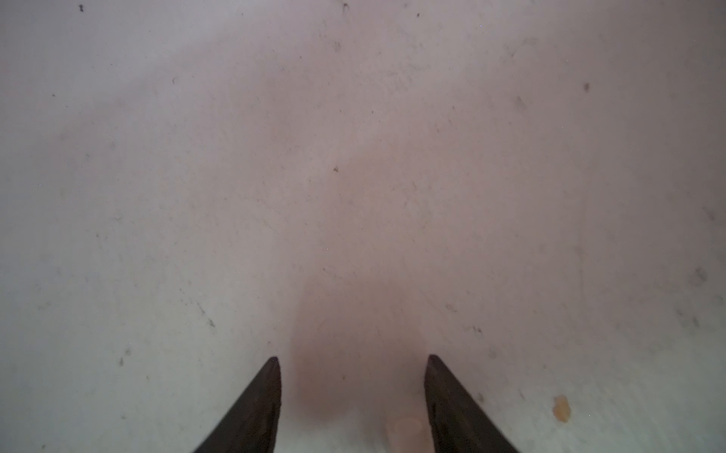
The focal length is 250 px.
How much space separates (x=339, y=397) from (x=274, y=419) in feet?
0.089

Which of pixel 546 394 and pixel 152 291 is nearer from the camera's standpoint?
pixel 546 394

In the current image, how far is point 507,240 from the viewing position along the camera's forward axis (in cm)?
9.9

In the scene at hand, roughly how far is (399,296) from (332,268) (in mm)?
30

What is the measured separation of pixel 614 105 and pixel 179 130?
0.198m

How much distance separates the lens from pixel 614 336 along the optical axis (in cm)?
8.9

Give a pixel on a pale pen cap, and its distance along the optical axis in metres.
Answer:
(406, 429), 0.096 metres

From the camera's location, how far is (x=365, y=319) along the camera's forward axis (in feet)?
0.343

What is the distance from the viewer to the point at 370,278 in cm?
10.7

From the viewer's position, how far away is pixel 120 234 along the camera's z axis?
133mm

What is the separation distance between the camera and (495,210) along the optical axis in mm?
102

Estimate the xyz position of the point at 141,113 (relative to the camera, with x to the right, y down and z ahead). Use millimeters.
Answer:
(-116, -59, 143)

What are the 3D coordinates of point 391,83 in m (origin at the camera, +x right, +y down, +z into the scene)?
(0.020, -0.062, 0.118)

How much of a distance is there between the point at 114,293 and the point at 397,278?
0.140 m

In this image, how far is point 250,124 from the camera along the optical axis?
12.8 centimetres

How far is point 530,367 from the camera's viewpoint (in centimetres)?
9.2

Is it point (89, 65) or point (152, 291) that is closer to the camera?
point (152, 291)

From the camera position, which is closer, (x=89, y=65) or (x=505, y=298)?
(x=505, y=298)
